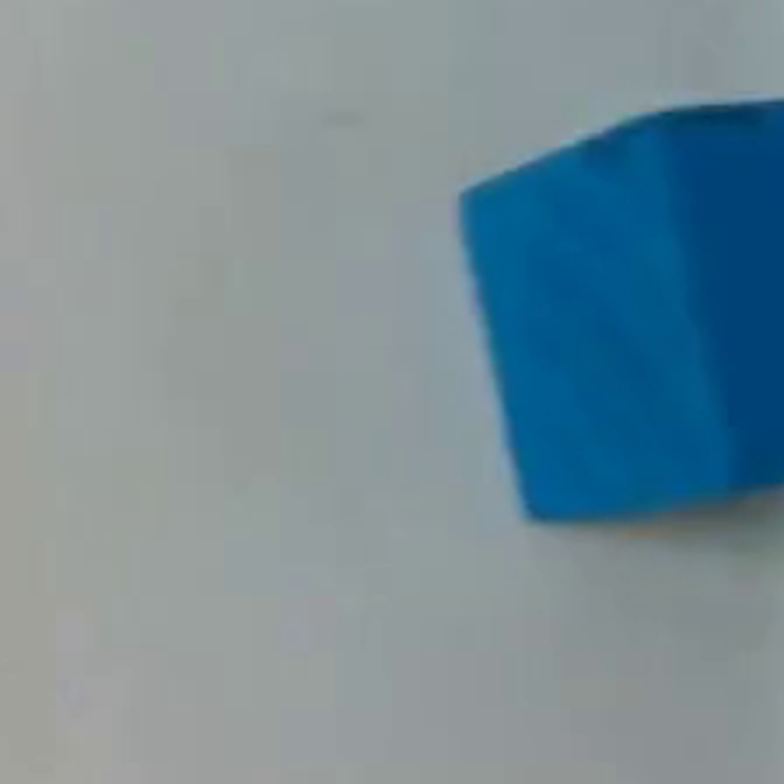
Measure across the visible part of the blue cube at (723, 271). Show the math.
Physical size ≈ 5.1 cm
Edges: (689, 108), (769, 485)
Apparent size = √((769 - 689)² + (485 - 108)²) = 385 px
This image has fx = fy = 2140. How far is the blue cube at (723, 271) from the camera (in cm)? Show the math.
Distance = focal length · physical size / apparent size = 2140 · 5.1 / 385 = 28.3 cm
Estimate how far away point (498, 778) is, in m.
0.32
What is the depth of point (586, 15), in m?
0.34
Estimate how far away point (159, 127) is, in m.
0.30
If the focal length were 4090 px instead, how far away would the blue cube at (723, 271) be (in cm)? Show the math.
Distance = focal length · physical size / apparent size = 4090 · 5.1 / 385 = 54.2 cm
